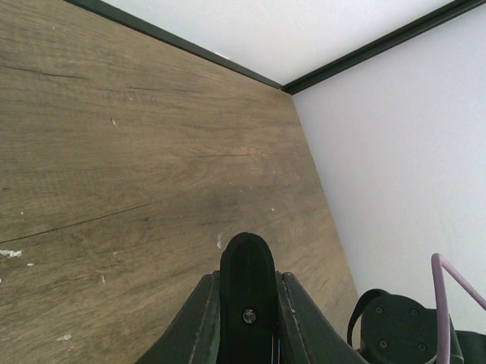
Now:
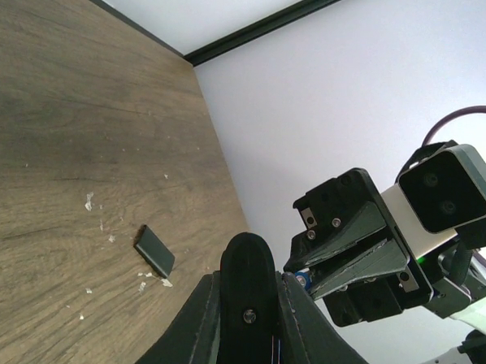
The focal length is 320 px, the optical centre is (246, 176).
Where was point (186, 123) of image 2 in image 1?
[287, 155]
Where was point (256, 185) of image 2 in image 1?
[351, 209]
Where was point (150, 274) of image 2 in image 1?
hidden
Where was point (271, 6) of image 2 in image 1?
[370, 36]
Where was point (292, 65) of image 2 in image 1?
[391, 91]
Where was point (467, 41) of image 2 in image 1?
out of view
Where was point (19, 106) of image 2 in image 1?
[174, 169]
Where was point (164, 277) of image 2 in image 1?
hidden
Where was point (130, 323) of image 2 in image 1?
hidden
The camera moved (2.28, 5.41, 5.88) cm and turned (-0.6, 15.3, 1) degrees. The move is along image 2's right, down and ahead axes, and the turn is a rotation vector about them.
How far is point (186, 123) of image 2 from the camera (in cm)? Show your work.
Match in image 1: (287, 155)
Lens distortion: small
With the camera's turn undone = (287, 155) rotated by (0.6, -15.3, -1) degrees = (201, 152)
Shift in y = 152 - 123 = 29 px
Pixels from centre = 152 - 176 = -24 px
Depth = (focal length * move down - pixels from centre * move ahead) / shift = (320 * 5.41 - (-24) * 5.88) / 29 = (1731.2 - (-141.12)) / 29 = 1872.32 / 29 = 64.6 cm
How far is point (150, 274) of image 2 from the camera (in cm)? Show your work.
Match in image 1: hidden, so can't triangulate
Depth by eye: about 38.3 cm
